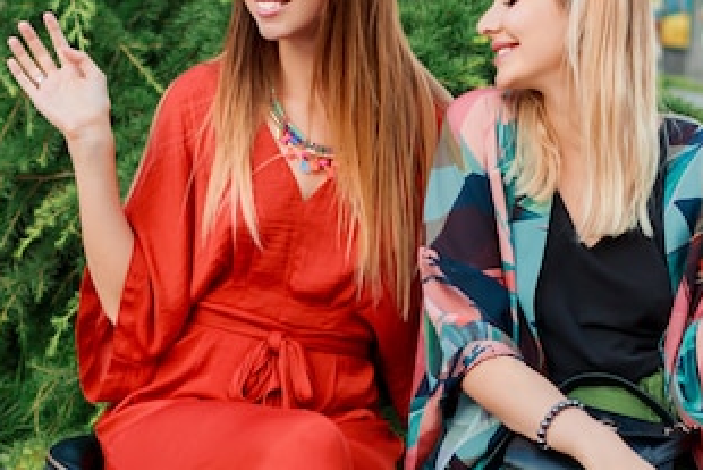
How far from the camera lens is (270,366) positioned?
3.09m

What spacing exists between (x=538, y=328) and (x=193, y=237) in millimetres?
668

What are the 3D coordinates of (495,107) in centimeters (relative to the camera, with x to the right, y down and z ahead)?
(26, -23, 301)

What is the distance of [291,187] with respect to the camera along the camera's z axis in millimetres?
3087

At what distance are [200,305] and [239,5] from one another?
0.57 m

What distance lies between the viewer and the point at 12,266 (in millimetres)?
4078

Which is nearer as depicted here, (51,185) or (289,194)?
(289,194)

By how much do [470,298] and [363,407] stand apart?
0.40 metres

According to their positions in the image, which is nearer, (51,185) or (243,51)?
(243,51)

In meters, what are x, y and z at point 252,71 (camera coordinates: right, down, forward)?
(-0.19, -0.31, 3.14)

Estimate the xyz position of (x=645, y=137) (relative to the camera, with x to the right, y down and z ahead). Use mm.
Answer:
(505, -168, 2904)

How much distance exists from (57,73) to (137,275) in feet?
1.32

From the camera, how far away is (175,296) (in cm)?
310

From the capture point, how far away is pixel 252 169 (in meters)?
3.09

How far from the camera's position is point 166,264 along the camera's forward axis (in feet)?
10.2

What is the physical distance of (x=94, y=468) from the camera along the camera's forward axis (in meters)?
3.12

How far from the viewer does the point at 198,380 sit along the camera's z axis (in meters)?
3.11

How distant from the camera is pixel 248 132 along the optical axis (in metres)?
3.09

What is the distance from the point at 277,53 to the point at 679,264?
857 mm

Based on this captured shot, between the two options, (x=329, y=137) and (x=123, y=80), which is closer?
(x=329, y=137)

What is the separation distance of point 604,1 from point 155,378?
109 centimetres
